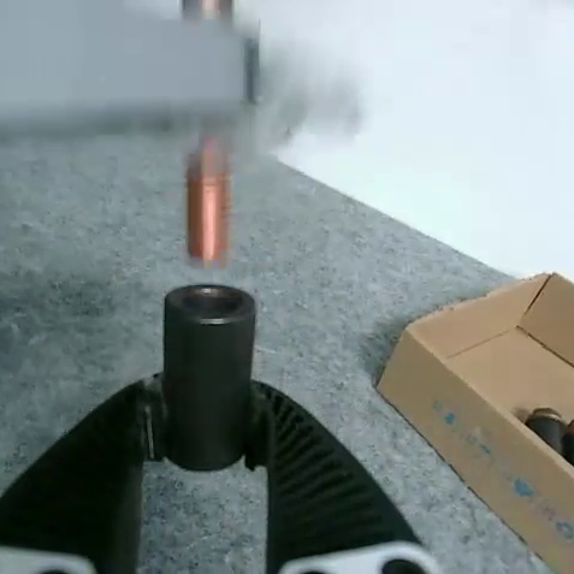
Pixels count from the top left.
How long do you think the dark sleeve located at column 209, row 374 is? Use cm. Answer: Somewhere around 4.1 cm.
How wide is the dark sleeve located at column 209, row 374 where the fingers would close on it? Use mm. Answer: Roughly 20 mm.
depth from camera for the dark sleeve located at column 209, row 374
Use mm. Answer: It's 112 mm away.
